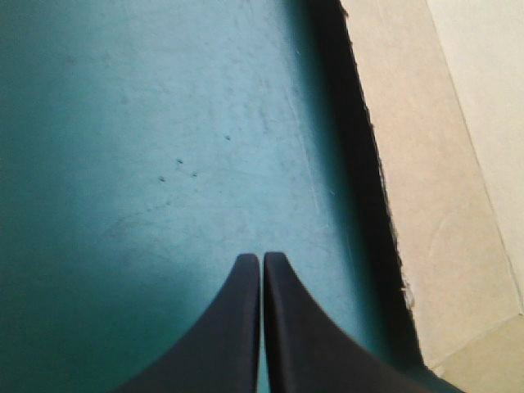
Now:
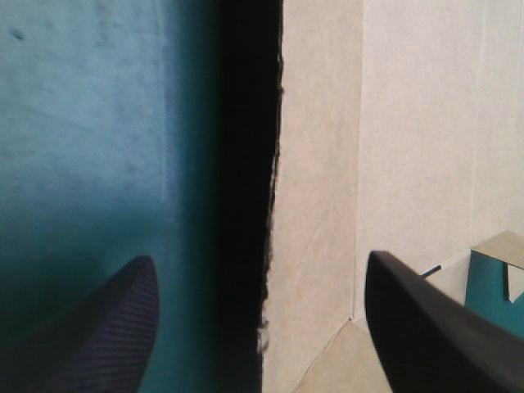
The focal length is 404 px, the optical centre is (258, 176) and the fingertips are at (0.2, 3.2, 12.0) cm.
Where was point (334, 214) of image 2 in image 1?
[460, 212]
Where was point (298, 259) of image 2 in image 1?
[427, 241]
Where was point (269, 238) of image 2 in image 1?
[391, 222]
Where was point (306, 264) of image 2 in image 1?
[438, 247]
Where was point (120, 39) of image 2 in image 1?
[275, 127]
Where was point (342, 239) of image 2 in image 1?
[480, 235]
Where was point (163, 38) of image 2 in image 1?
[298, 120]
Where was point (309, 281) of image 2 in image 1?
[446, 262]
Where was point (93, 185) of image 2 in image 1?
[275, 207]
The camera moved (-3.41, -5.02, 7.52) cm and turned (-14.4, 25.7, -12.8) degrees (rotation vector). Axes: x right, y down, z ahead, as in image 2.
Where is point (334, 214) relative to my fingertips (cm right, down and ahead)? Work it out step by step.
Match in image 1: (460, 212)
Lens distortion: small
Corrected for the turn = (460, 212) rotated by (14.4, -25.7, 12.8) degrees = (264, 131)
Disparity in y = 131 - 214 = -83 px
Pixels from centre = 131 - 176 = -45 px
Depth = (focal length * move down - pixels from centre * move ahead) / disparity = (404 * (-5.02) - (-45) * 7.52) / (-83) = (-2028.08 - (-338.4)) / (-83) = -1689.68 / (-83) = 20.4 cm
Right of the camera = (x - centre x) * depth / focal length = (334 - 258) * 20.4 / 404 = 3.8 cm
Down from the camera = (y - centre y) * depth / focal length = (214 - 176) * 20.4 / 404 = 1.9 cm
Offset = (right, down, depth) - fingertips = (3.8, 1.9, 20.4) - (0.2, 3.2, 12.0) = (3.6, -1.3, 8.4) cm
Between the fingers? no
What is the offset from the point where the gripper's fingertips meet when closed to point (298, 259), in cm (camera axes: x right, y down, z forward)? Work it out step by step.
Match in image 1: (427, 241)
Lens distortion: small
Corrected for the turn = (427, 241) rotated by (14.4, -25.7, 12.8) degrees = (231, 150)
Disparity in y = 150 - 259 = -109 px
Pixels from centre = 150 - 176 = -26 px
Depth = (focal length * move down - pixels from centre * move ahead) / disparity = (404 * (-5.02) - (-26) * 7.52) / (-109) = (-2028.08 - (-195.52)) / (-109) = -1832.56 / (-109) = 16.8 cm
Right of the camera = (x - centre x) * depth / focal length = (298 - 258) * 16.8 / 404 = 1.7 cm
Down from the camera = (y - centre y) * depth / focal length = (259 - 176) * 16.8 / 404 = 3.5 cm
Offset = (right, down, depth) - fingertips = (1.7, 3.5, 16.8) - (0.2, 3.2, 12.0) = (1.5, 0.3, 4.8) cm
Between the fingers? no
